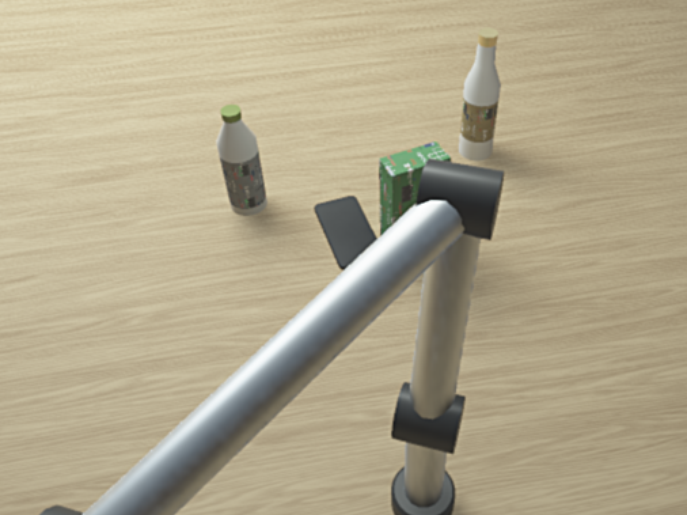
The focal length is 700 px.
the phone seen at (345, 228) depth estimate: 1.112 m
estimated depth of the bottle seen at (240, 163): 1.076 m
more distant: the spot at pixel (405, 496) or the spot at pixel (393, 269): The spot at pixel (405, 496)
the spot at pixel (283, 370) depth estimate: 0.487 m
dist the bottle seen at (240, 163) to the phone seen at (345, 228): 0.191 m
